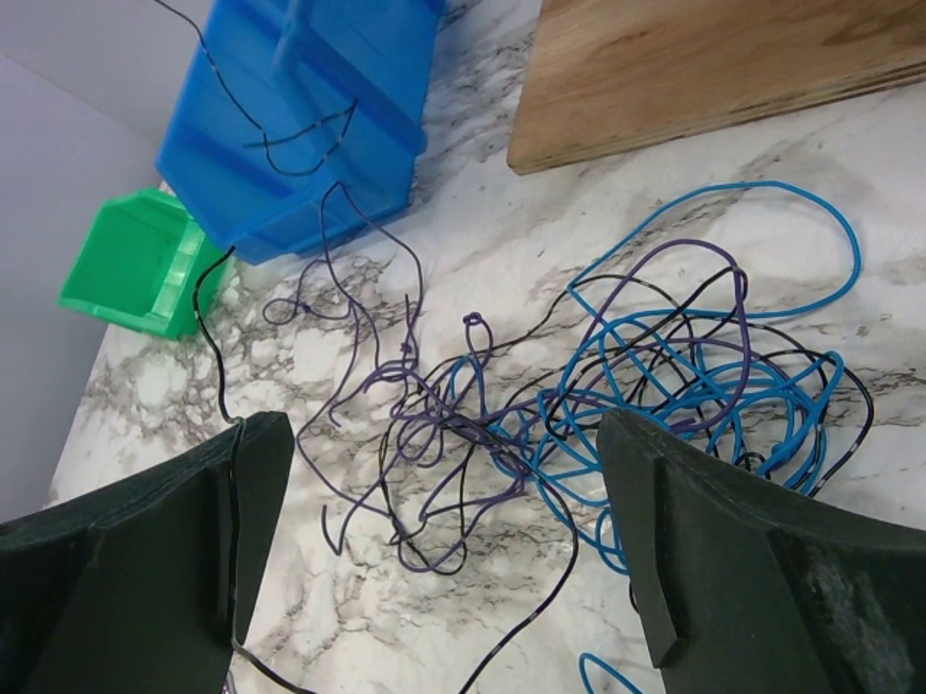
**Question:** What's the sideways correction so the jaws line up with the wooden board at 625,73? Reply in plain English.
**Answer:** Just about 8.6 centimetres right.

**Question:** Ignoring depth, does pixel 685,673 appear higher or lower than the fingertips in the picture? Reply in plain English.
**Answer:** In the picture, pixel 685,673 appears lower than the fingertips.

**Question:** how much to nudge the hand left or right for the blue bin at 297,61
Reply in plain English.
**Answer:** 8.4 centimetres left.

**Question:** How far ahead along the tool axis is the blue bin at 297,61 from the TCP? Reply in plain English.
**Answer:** 23.6 centimetres along the approach axis.

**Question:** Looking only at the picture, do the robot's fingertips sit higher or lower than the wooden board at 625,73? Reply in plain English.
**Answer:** In the picture, the robot's fingertips appear lower than the wooden board at 625,73.

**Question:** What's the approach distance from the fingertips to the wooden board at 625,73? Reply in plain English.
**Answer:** Estimated 20.2 centimetres.

